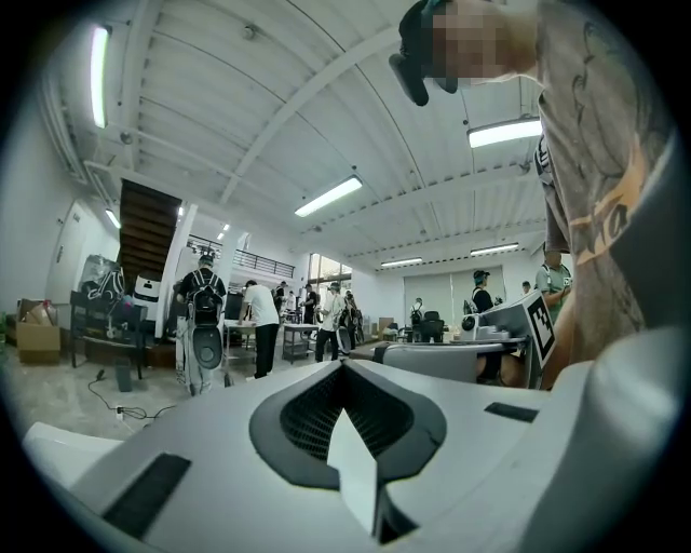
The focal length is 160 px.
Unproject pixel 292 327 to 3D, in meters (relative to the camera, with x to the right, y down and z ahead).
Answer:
(-1.046, 1.044, 3.061)

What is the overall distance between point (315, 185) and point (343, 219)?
0.923 metres

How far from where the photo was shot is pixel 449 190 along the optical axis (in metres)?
1.870

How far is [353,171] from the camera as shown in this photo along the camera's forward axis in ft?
6.422

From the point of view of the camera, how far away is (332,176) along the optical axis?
6.791 ft

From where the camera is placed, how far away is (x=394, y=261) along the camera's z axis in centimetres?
454.3

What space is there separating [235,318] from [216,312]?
61.35 inches

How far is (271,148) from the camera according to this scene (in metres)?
1.582

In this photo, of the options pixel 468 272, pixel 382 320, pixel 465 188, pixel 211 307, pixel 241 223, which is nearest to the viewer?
pixel 211 307

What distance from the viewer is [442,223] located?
2928mm

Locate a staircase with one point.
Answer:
(145, 232)

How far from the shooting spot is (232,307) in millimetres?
2699

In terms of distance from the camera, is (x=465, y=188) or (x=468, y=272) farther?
(x=468, y=272)

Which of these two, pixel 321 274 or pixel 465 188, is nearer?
pixel 465 188

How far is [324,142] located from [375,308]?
17.145ft

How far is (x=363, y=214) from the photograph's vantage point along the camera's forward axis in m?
2.740

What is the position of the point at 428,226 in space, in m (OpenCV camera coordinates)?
(1.757, -1.038, 3.129)

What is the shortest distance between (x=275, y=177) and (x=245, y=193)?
0.758 metres
